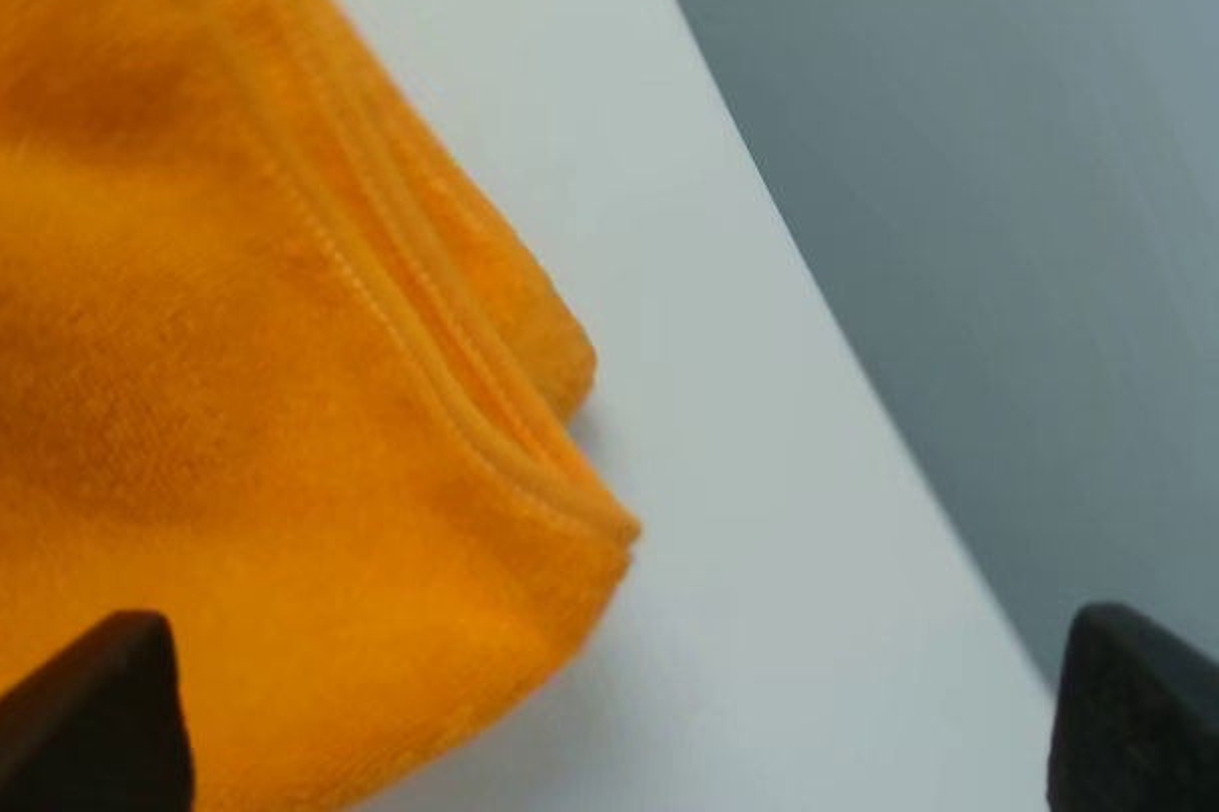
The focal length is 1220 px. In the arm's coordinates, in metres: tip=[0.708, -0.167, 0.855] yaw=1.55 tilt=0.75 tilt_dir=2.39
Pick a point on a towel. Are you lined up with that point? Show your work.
Towel: pixel (149, 244)
Going straight down, the gripper lands at: (243, 576)
Error right in the image ≈ -0.016 m
Error up in the image ≈ 0.057 m
Image right, in the arm's axes = (cos(yaw), sin(yaw)) = (cos(1.55), sin(1.55)) = (0.021, 1.000)
Image up, in the arm's axes = (-sin(yaw), cos(yaw)) = (-1.000, 0.021)
Move = error right × image right + error up × image up = -0.016 × (0.021, 1.000) + 0.057 × (-1.000, 0.021) = (-0.057, -0.015) m
Goal = tip + move = (0.708, -0.167) + (-0.057, -0.015) = (0.651, -0.182) m
Length of the move = √((-0.057)² + (-0.015)²) = 0.059 m
Lined up (within 0.02 m)? 0.059 ≥ 0.02, so no
